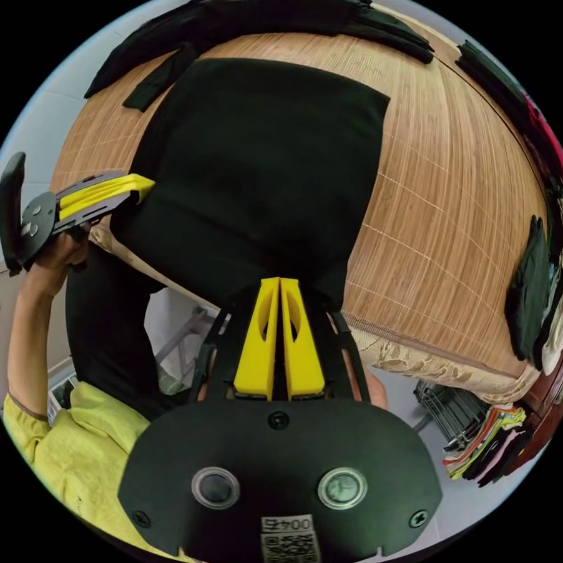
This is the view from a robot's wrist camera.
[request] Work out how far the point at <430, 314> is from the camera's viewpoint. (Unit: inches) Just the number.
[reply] 9.0
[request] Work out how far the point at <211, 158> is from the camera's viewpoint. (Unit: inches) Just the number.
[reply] 7.2
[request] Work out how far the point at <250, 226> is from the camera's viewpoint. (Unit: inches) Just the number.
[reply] 7.8
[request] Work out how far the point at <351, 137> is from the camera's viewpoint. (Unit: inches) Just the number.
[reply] 6.1
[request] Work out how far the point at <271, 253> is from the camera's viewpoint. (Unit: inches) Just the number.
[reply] 8.0
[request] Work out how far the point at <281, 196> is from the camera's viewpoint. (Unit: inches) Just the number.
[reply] 7.3
